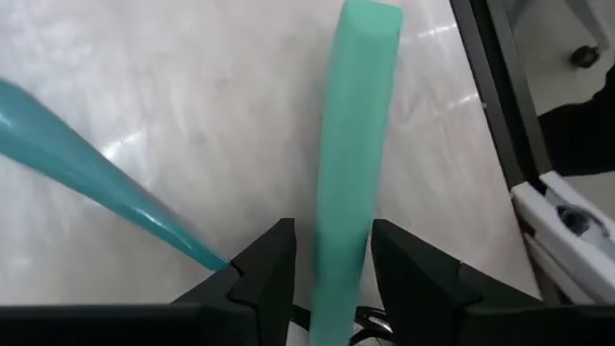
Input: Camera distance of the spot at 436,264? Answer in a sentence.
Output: I'd estimate 75 mm.
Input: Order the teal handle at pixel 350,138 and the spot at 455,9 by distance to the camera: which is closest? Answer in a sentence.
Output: It looks like the teal handle at pixel 350,138 is nearer.
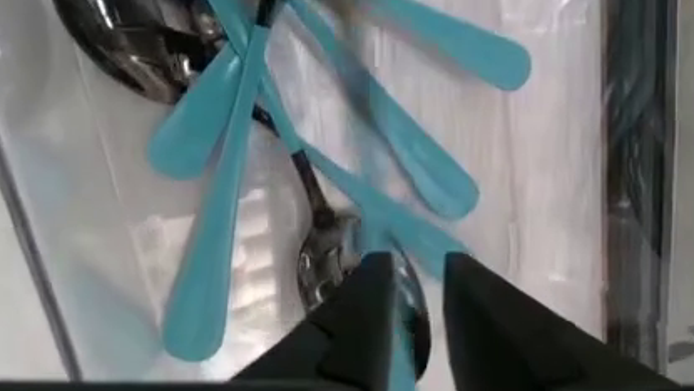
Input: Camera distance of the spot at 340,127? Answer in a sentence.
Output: I'd estimate 180 mm.
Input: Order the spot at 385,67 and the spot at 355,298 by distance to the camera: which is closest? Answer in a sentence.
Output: It looks like the spot at 355,298 is nearer.
